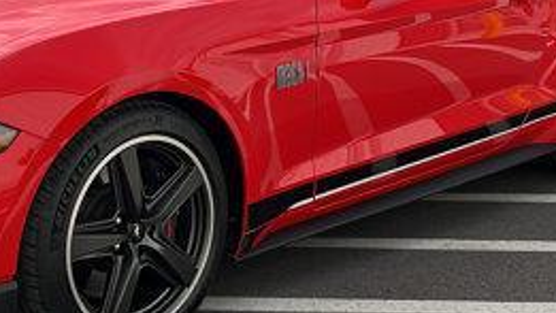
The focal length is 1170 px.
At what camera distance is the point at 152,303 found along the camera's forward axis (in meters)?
3.43

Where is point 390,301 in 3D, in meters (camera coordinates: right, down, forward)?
(0.37, 0.48, 3.94)

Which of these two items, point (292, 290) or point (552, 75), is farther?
point (552, 75)

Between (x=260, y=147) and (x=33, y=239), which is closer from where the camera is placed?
(x=33, y=239)

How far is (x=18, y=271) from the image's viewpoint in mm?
2979

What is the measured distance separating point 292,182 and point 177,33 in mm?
659

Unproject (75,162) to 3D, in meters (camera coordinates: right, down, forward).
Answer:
(-0.53, 0.02, 3.01)

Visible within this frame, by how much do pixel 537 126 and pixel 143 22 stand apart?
2.21 meters

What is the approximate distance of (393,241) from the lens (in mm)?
4543

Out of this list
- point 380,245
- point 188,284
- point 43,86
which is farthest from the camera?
point 380,245

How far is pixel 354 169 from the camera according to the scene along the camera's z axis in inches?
153

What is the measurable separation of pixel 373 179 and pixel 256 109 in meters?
0.70

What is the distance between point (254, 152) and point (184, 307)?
0.51 metres

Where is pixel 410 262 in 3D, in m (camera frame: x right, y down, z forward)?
(0.47, 0.38, 4.32)

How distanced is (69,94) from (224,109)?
0.56 meters

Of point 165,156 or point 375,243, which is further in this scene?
point 375,243

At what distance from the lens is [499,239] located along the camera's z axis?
4629mm

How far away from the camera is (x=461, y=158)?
4457 mm

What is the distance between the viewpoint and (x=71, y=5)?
3.24 metres

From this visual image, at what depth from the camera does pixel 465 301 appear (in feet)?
13.0

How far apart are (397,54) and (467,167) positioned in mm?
779

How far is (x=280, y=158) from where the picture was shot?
3579mm

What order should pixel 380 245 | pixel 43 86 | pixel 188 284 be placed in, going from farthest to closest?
1. pixel 380 245
2. pixel 188 284
3. pixel 43 86
